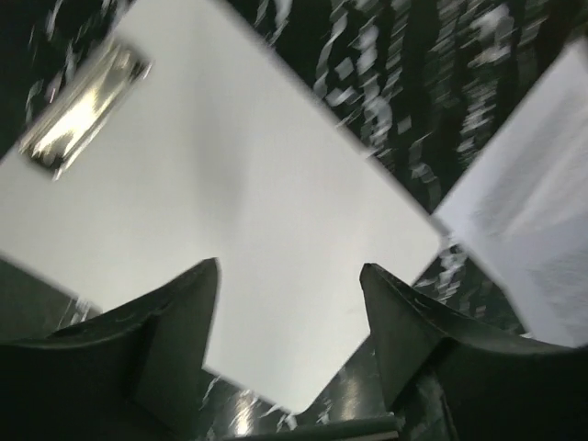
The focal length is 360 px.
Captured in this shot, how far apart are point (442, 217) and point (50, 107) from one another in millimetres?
302

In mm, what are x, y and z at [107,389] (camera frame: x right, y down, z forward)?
(-32, 28, 61)

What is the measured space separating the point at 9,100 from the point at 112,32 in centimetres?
7.1

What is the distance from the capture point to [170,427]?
9.3 centimetres

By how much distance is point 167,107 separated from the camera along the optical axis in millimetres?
230

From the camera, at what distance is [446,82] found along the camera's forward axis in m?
0.281

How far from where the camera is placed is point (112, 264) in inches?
9.76

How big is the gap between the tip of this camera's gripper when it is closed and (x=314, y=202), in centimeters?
13.4

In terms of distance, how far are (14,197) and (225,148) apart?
0.134m

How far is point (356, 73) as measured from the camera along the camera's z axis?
0.259 meters

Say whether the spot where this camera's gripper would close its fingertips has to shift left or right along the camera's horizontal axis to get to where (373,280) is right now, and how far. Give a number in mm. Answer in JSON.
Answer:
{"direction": "right", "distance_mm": 31}

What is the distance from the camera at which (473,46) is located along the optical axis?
279mm

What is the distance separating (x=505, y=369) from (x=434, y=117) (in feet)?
0.887

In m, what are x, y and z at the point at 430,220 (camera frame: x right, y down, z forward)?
(0.118, -0.002, 0.312)

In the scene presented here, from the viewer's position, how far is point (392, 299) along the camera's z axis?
0.350ft

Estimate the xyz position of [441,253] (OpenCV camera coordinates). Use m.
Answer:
(0.133, 0.027, 0.326)

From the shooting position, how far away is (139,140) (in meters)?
0.231

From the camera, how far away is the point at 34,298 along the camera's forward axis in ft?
0.787

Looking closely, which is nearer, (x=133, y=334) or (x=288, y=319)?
(x=133, y=334)

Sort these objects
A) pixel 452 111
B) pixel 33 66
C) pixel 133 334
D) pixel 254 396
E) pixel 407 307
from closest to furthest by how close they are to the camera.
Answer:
pixel 133 334 → pixel 407 307 → pixel 33 66 → pixel 452 111 → pixel 254 396

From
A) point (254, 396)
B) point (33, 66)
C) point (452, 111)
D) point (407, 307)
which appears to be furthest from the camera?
point (254, 396)

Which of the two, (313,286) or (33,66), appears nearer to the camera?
(33,66)

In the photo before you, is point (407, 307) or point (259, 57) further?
point (259, 57)

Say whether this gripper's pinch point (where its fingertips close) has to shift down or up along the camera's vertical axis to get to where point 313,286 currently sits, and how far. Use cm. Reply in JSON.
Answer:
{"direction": "down", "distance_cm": 3.3}

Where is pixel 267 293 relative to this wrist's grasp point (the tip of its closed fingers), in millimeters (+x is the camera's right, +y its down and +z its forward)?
(-20, 37, 139)

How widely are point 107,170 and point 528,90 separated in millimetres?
340

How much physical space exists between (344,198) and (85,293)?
201 mm
